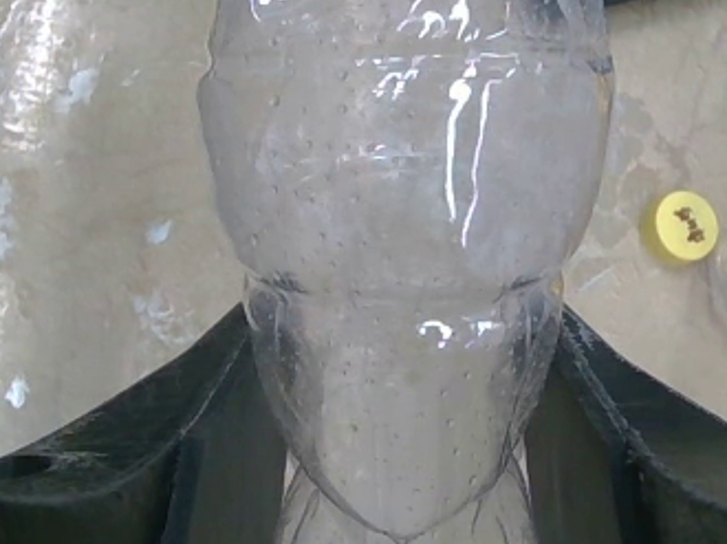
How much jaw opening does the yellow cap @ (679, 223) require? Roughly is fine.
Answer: 3 cm
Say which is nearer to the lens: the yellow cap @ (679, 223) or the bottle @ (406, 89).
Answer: the bottle
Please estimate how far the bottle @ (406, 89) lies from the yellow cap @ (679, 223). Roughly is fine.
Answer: 28 cm
